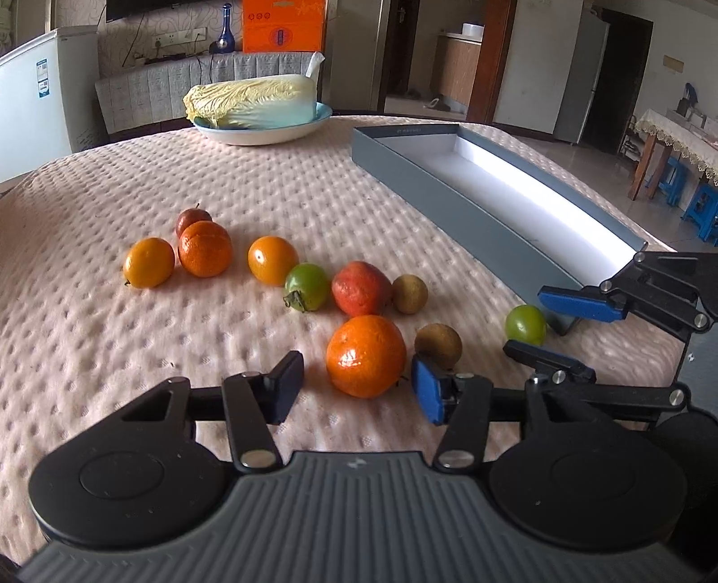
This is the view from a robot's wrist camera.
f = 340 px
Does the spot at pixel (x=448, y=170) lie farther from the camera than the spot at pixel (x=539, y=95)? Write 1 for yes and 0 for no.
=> 0
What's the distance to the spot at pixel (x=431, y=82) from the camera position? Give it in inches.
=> 122.2 in
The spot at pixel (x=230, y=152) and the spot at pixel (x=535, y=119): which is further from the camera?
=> the spot at pixel (x=535, y=119)
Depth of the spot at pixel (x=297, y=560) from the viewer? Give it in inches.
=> 1.4 in
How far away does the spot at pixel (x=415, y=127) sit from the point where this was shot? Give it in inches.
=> 15.3 in
